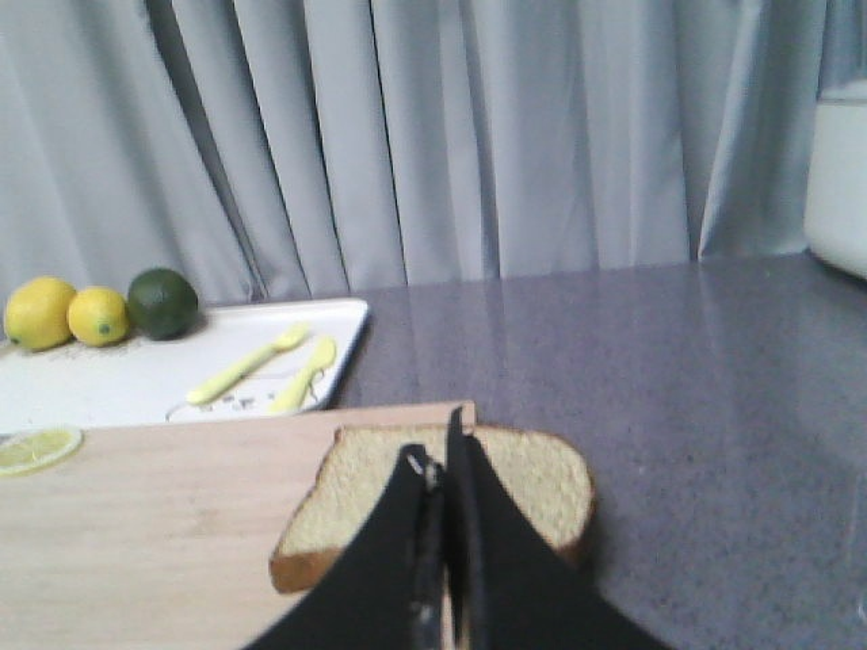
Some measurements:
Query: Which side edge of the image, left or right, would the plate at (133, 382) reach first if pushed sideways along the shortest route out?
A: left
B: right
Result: A
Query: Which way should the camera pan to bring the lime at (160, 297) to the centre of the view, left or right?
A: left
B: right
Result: A
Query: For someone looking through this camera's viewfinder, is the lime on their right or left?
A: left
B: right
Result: A
